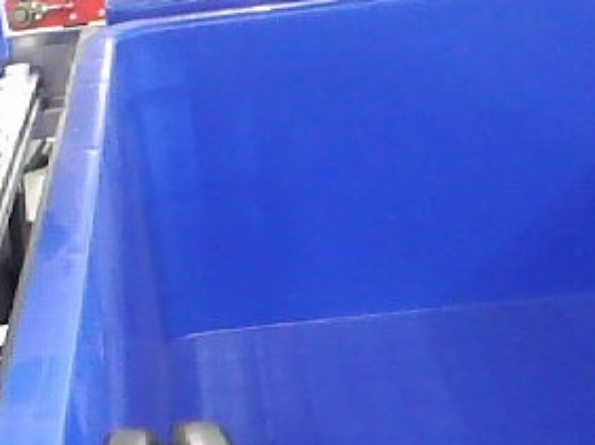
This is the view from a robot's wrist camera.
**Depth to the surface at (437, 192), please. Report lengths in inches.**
19.7 inches, roughly.

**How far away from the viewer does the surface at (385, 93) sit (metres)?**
0.477 metres, roughly.

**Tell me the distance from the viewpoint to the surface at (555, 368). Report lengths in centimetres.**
About 48.8 centimetres.

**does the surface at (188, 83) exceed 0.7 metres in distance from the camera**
no

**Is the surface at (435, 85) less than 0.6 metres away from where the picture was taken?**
yes

